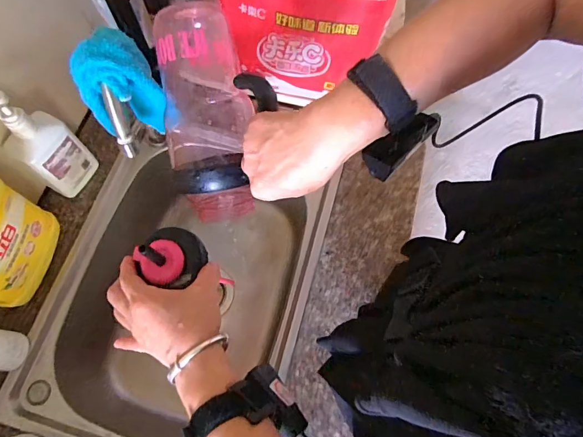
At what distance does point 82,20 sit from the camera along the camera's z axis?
1.967 ft

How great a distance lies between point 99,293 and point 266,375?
0.490 meters

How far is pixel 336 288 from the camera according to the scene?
1.935ft

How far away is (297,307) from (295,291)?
2.5 centimetres

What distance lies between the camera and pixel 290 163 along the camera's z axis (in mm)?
327

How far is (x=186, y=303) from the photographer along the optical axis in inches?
13.23

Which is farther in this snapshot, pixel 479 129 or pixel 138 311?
pixel 479 129

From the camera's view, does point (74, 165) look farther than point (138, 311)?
Yes

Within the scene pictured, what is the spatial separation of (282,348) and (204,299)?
9.72 inches

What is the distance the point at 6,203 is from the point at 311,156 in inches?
15.68

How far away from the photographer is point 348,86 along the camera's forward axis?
311 mm

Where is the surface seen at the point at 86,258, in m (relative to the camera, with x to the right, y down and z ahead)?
(-0.332, 0.065, 0.619)

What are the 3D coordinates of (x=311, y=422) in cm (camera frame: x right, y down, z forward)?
(2.7, 27.9, 52.7)

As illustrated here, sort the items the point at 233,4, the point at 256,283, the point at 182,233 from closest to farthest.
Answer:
1. the point at 182,233
2. the point at 233,4
3. the point at 256,283

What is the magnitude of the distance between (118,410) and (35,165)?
1.222 ft

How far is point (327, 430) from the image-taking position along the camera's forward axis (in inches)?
20.76

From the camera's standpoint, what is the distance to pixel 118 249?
0.750 metres

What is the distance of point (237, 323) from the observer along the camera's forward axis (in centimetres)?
73.8

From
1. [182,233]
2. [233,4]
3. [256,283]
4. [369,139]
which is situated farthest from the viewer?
[256,283]

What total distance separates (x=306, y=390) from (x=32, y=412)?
0.374m

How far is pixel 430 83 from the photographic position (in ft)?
0.995

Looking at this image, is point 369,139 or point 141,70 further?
point 141,70

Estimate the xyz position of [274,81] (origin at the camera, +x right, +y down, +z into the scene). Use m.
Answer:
(-0.029, -0.224, 0.639)
